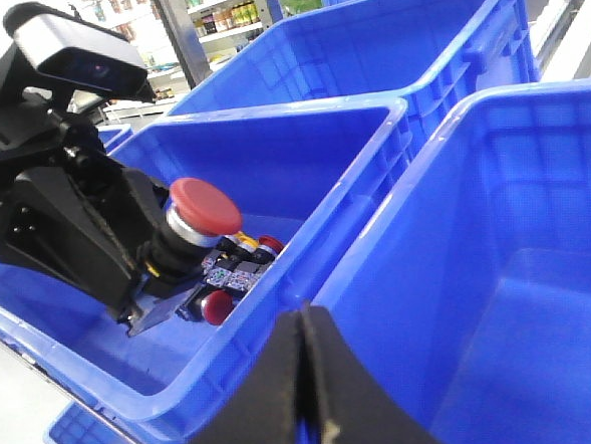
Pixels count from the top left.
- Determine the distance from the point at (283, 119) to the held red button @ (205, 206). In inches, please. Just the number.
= 12.5
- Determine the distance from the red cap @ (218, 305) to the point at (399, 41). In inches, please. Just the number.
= 19.1
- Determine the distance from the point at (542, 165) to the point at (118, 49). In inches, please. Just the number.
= 12.4
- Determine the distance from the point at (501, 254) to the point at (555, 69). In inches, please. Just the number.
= 13.9
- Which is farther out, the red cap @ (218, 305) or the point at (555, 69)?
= point at (555, 69)
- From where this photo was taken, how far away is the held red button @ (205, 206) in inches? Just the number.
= 8.7
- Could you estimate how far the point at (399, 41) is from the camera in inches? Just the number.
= 29.5
